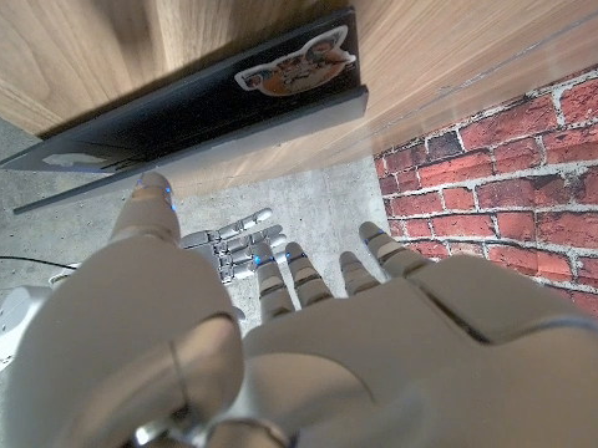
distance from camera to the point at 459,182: 74.0 cm
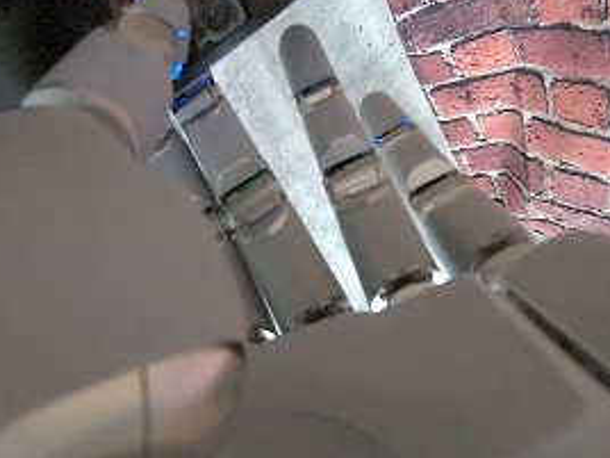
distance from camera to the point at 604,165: 73.3 cm
